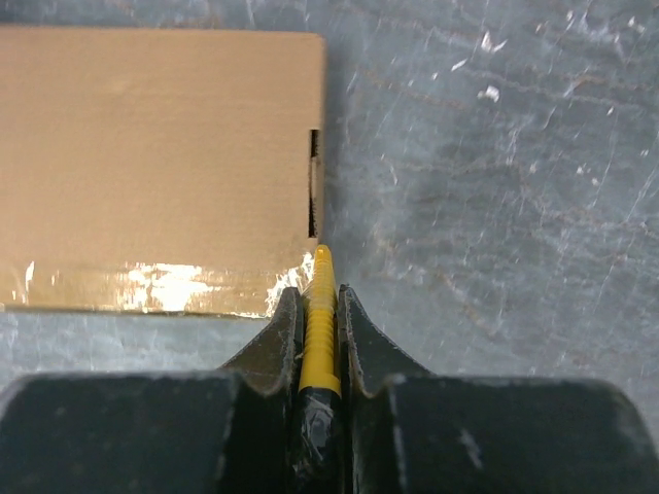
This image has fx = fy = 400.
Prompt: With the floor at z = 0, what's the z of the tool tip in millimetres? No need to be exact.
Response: Roughly 80 millimetres

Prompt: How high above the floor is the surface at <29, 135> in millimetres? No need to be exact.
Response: Roughly 34 millimetres

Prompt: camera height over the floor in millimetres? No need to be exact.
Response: Roughly 222 millimetres

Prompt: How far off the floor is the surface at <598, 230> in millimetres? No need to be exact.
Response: Roughly 0 millimetres

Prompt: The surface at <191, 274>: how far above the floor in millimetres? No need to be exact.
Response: Roughly 37 millimetres

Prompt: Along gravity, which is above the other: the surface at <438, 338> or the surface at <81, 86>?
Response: The surface at <81, 86>

